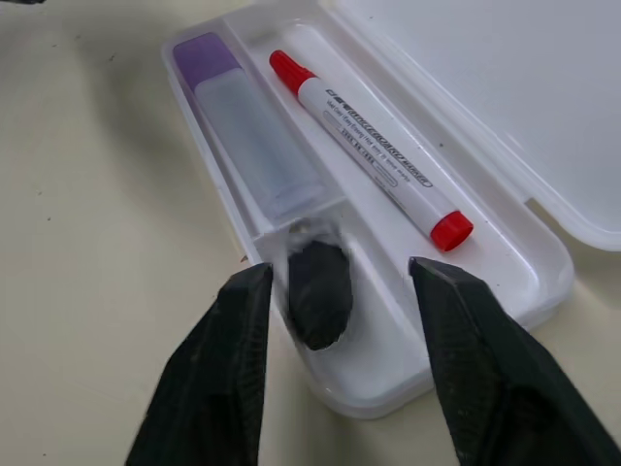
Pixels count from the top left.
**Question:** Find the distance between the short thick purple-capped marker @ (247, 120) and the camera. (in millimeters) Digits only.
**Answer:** 169

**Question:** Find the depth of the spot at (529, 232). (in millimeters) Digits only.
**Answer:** 143

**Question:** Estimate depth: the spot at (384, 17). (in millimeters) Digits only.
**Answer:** 199

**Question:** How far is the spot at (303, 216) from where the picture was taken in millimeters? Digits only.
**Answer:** 150

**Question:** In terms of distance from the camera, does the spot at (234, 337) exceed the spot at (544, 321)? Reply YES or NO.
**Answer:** NO

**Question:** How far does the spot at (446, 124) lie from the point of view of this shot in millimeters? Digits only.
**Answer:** 166

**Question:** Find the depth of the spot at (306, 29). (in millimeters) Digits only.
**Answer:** 225

